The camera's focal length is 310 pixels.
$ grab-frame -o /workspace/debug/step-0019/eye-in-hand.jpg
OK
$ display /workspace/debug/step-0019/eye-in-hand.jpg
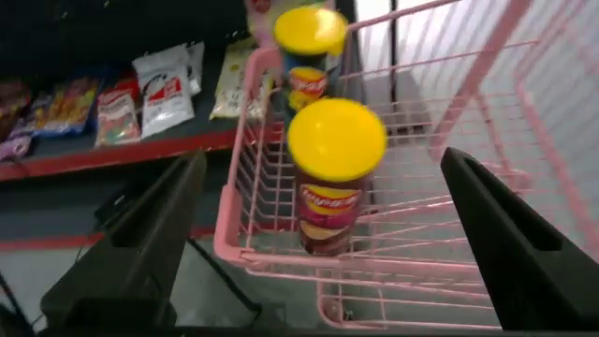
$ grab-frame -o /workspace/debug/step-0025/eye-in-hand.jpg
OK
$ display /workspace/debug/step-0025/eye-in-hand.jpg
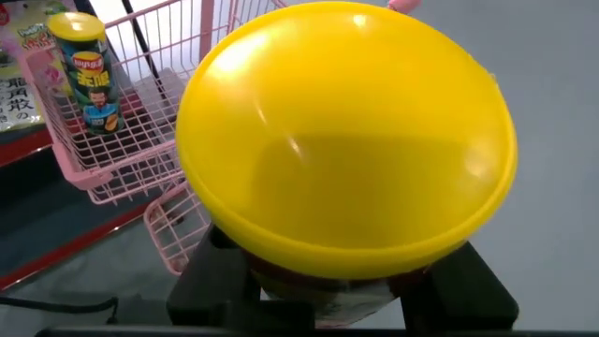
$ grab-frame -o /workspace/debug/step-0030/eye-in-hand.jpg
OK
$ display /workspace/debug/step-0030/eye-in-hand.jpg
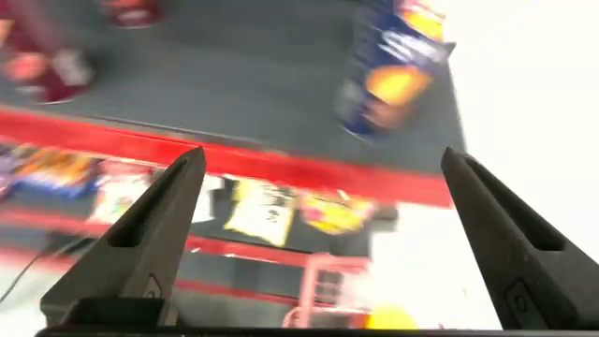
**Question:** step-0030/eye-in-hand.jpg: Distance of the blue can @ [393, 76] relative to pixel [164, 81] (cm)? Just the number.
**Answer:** 24.7

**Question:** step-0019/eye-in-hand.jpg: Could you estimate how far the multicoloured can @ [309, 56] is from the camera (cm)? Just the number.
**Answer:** 28.4

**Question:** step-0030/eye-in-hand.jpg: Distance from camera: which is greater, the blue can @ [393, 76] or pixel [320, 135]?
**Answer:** pixel [320, 135]

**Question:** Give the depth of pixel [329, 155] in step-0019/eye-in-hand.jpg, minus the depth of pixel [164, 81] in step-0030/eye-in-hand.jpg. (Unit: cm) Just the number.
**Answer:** -13.6

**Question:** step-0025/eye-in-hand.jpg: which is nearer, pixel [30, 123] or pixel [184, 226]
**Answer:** pixel [30, 123]

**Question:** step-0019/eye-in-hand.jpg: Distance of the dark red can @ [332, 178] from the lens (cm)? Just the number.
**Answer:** 20.3

